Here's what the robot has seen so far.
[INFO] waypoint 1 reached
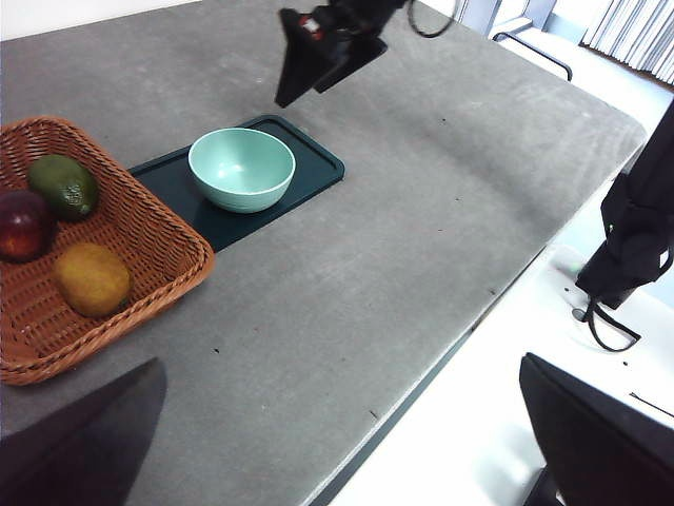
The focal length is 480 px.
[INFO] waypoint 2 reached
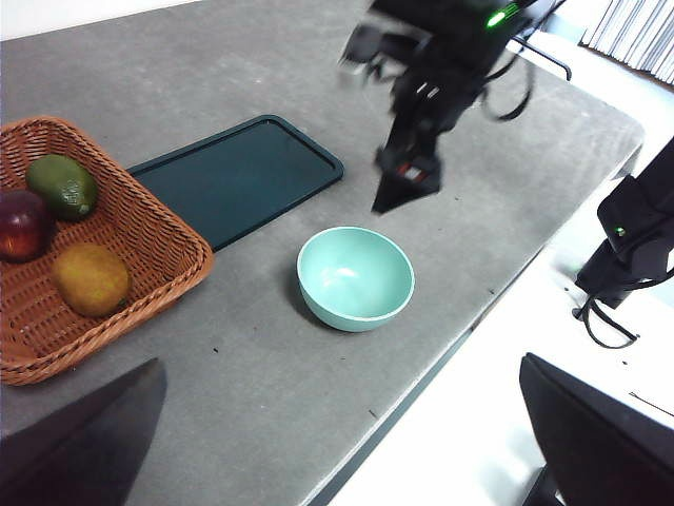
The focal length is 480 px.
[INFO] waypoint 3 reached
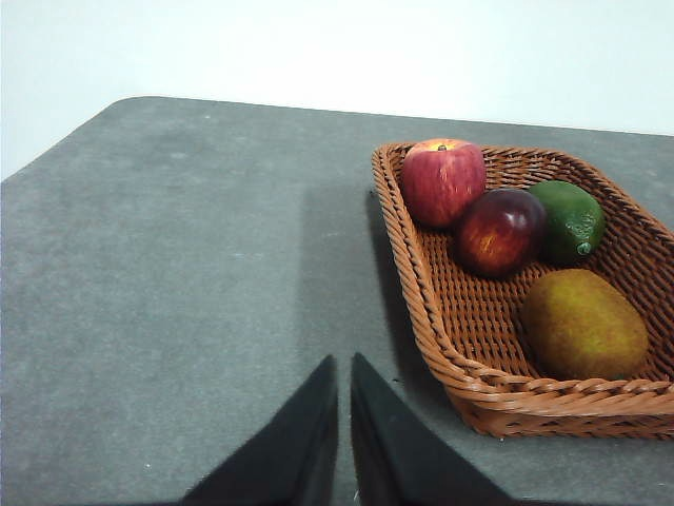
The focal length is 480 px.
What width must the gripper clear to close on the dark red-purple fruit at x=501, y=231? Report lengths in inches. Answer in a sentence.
A gripper closing on the dark red-purple fruit at x=501, y=231 needs an opening of about 2.7 inches.

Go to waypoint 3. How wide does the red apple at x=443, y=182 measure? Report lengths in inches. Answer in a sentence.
The width across the red apple at x=443, y=182 works out to 2.5 inches.

